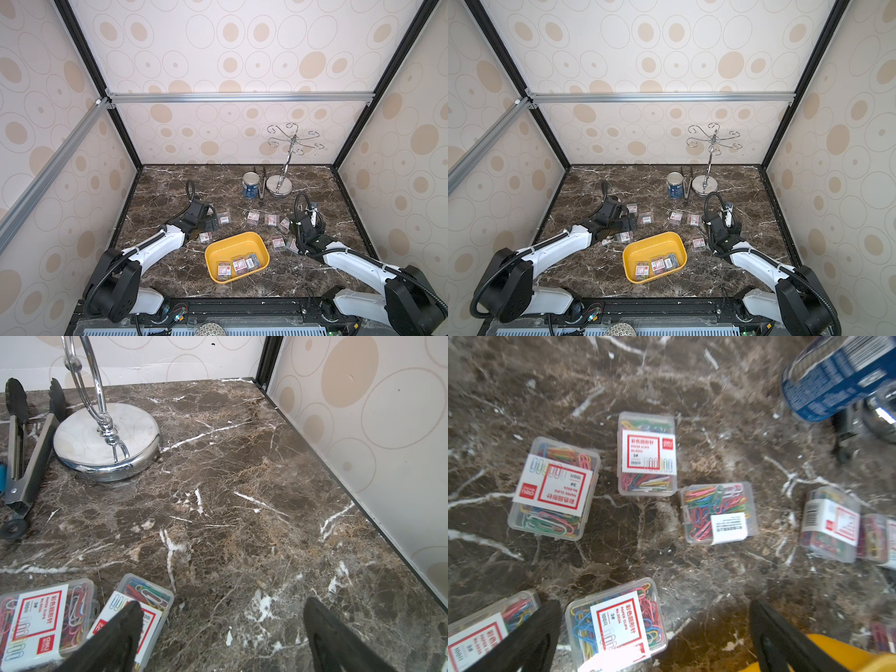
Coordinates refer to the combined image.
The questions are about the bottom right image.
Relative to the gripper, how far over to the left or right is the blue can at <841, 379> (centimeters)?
Around 19.1 cm right.
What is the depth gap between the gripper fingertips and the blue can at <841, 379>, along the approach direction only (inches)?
About 6.4 in.
